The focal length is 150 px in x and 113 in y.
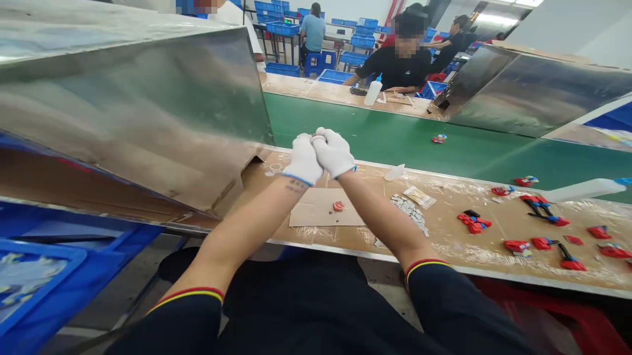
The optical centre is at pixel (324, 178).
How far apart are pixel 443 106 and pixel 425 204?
1141 millimetres

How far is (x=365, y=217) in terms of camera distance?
291mm

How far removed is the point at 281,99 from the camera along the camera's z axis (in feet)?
3.170

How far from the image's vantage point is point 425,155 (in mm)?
1197

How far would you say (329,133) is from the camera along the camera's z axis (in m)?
0.315

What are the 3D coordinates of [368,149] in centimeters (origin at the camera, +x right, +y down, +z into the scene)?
(34.3, -29.7, 120.2)

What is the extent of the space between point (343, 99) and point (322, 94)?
14.5 centimetres

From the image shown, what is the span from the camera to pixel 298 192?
26.1 cm

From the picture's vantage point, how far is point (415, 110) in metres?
1.051

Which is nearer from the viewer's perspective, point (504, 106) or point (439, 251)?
point (439, 251)

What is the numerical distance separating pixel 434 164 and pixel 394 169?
1.041 metres

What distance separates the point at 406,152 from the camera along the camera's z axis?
1.181 metres

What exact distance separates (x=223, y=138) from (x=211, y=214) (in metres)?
0.226

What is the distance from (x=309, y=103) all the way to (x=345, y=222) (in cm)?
99.0

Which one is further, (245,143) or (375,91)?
(375,91)

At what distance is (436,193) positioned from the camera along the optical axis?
555 millimetres

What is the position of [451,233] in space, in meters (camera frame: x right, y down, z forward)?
(0.385, 0.219, 0.468)

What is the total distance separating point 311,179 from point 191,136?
221 millimetres

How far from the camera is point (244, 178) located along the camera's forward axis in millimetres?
505

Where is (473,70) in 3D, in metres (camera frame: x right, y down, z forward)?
(0.781, -0.754, 0.808)
